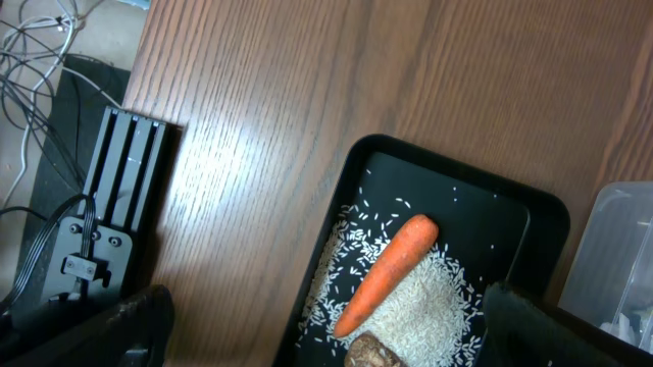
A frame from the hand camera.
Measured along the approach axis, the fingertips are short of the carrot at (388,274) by 151 millimeters.
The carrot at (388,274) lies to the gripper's right.
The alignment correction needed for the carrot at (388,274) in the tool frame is 51 millimeters to the right and 124 millimeters down.
